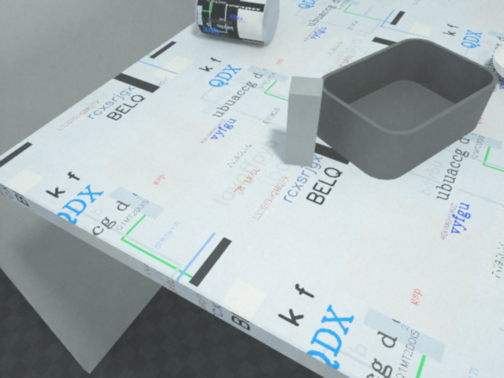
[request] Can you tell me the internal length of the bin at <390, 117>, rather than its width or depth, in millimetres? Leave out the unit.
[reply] 170
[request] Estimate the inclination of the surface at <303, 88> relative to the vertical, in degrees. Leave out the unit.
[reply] 90
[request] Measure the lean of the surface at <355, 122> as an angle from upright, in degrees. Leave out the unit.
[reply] 0
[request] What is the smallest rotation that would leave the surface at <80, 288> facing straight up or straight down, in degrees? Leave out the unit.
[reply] 90
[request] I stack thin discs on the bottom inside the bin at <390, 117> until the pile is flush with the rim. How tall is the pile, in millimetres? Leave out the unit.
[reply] 57
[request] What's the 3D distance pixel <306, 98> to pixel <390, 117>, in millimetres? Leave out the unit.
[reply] 161
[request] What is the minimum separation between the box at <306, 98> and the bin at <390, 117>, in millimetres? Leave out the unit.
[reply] 18
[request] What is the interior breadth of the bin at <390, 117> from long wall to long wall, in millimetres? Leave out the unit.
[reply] 115
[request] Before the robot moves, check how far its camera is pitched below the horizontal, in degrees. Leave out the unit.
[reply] 47
